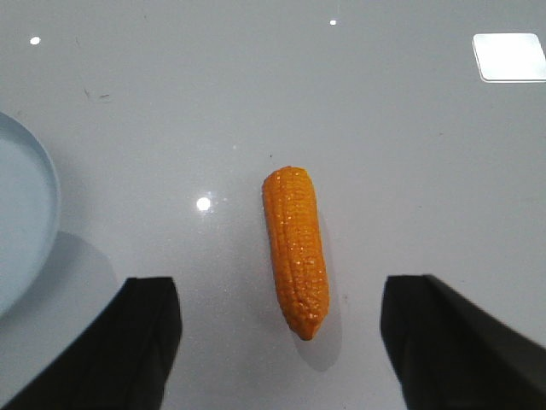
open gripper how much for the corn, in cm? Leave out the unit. 3.7
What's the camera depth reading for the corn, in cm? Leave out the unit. 32.8
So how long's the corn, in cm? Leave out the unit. 13.4
